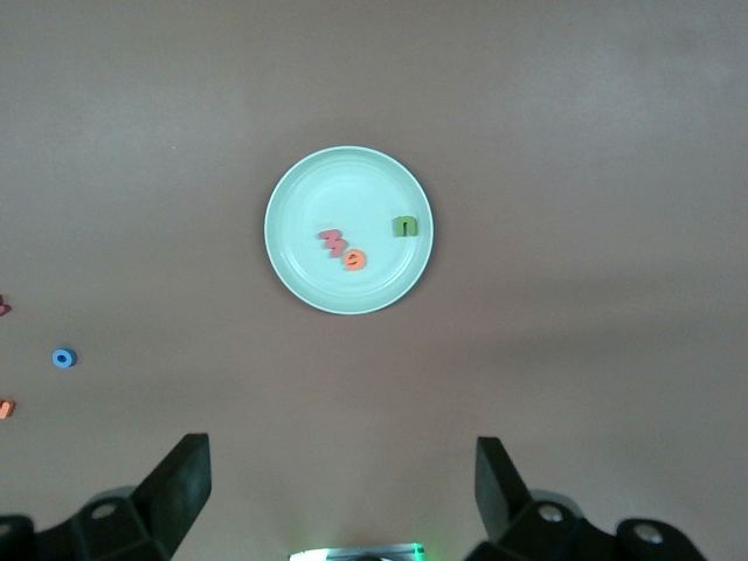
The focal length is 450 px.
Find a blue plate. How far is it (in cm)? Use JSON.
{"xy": [348, 189], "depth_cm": 54.0}
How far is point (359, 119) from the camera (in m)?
0.529
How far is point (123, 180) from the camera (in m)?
0.540
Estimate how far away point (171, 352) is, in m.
0.587
